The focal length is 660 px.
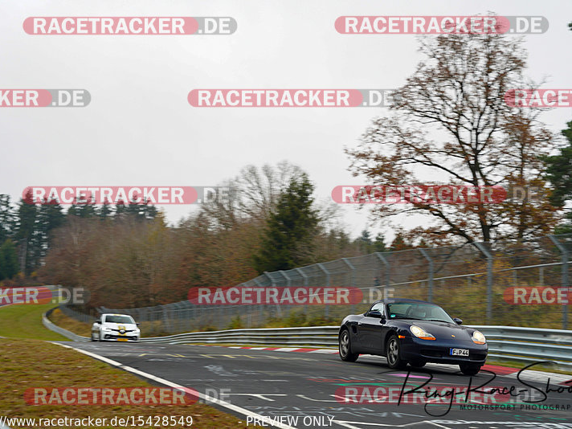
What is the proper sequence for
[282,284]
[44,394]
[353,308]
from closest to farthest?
[44,394]
[353,308]
[282,284]

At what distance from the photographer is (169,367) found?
11.1 meters

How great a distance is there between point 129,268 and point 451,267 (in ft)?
179

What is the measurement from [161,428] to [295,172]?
62223 mm

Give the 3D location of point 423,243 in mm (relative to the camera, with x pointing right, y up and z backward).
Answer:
(5855, -1213, -27934)

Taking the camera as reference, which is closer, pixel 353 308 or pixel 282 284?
pixel 353 308

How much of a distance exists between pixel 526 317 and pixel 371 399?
25.7ft

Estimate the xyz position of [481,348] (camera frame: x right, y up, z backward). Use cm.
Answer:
(341, -233, -1144)

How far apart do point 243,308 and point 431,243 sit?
9.18 m

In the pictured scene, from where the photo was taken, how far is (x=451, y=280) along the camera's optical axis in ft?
57.0

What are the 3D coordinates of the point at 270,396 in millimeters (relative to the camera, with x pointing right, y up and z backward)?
(-191, -2214, -8009)

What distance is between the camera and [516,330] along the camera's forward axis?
13.7 meters

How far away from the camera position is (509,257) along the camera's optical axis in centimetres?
1533

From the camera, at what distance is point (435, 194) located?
92.2ft

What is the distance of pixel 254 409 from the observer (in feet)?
23.1

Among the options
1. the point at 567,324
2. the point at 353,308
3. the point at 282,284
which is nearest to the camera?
the point at 567,324

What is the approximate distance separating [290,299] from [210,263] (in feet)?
108

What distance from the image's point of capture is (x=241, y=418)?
6.46 meters

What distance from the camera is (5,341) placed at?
17452 millimetres

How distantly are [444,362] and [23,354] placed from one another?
7.85 m

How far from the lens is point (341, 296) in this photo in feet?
72.7

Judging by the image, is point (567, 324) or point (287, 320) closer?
point (567, 324)
